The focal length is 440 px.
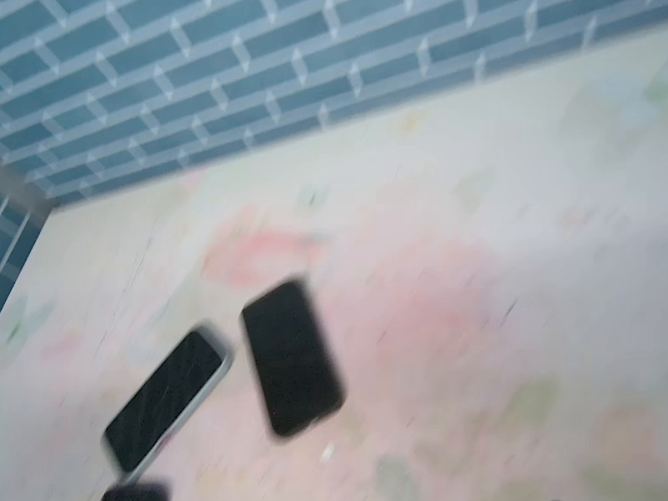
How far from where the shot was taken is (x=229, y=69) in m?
0.614

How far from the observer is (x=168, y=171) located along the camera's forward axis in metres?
0.716

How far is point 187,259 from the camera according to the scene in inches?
22.25

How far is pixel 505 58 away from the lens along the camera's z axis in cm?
56.4

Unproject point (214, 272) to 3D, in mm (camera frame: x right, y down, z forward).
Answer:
(-143, 28, 533)

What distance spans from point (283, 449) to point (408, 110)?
39.5 cm

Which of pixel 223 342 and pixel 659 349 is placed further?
pixel 223 342

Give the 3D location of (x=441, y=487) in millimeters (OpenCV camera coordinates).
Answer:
(80, 165, 315)

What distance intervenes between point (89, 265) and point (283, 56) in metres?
0.389

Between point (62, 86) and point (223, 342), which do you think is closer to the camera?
point (223, 342)

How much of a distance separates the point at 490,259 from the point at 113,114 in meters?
0.595

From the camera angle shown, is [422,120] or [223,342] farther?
[422,120]

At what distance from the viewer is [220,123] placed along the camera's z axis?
685 millimetres

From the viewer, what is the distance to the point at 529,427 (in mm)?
315

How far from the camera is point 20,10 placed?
0.577 m

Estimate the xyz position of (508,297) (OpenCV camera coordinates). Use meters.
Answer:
(0.151, 0.039, 0.375)

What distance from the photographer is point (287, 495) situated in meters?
0.355

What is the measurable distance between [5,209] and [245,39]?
51.6 centimetres

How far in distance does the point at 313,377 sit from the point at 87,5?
510 mm

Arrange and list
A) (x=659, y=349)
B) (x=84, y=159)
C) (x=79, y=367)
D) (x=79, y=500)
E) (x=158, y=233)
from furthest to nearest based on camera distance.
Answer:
(x=84, y=159), (x=158, y=233), (x=79, y=367), (x=79, y=500), (x=659, y=349)

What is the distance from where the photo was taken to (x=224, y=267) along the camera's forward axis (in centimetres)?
53.1

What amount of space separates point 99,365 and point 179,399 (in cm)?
15.0

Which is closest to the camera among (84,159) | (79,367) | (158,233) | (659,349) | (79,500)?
(659,349)
